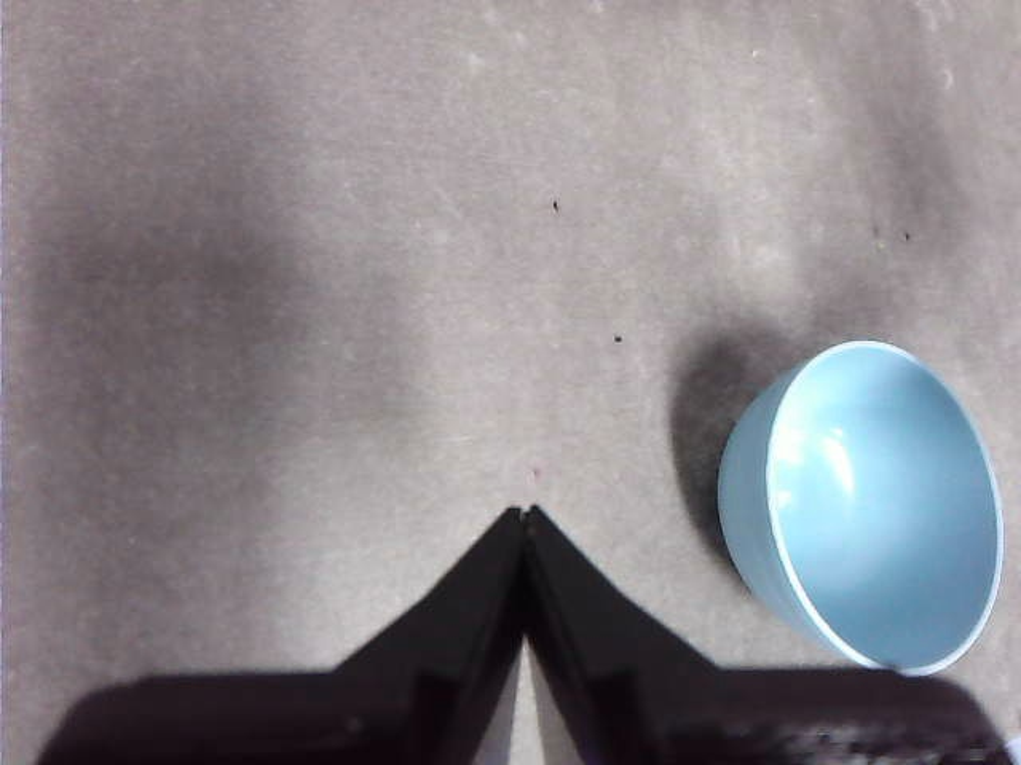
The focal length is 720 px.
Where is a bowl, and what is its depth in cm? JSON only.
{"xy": [868, 504], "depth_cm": 31.7}
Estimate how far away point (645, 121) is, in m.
0.326
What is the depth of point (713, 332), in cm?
31.8
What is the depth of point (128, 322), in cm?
21.9
